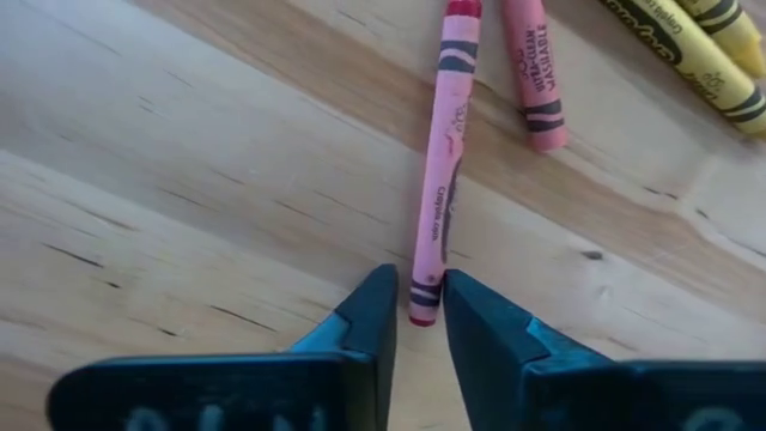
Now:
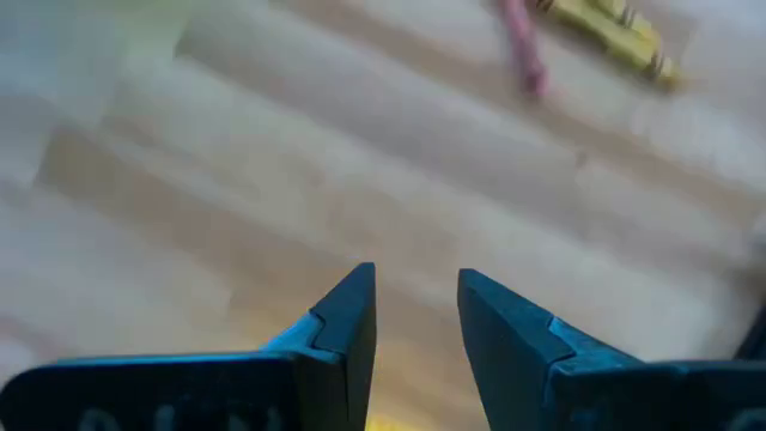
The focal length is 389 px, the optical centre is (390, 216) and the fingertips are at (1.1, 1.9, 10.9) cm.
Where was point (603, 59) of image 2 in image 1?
[670, 86]
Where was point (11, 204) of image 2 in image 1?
out of view
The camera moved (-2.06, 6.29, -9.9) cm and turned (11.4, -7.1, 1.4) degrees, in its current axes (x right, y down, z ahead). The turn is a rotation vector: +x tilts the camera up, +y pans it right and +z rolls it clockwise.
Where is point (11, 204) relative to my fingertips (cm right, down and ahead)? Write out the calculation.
Match in image 1: out of view, so can't triangulate
Depth ~ 20.3 cm
Right of the camera ~ -20.1 cm
Down from the camera ~ -0.6 cm
Offset = (right, down, depth) - fingertips = (-20.1, -0.6, 20.3) - (1.1, 1.9, 10.9) = (-21.2, -2.5, 9.4) cm
Would the fingertips close on that exact spot? no
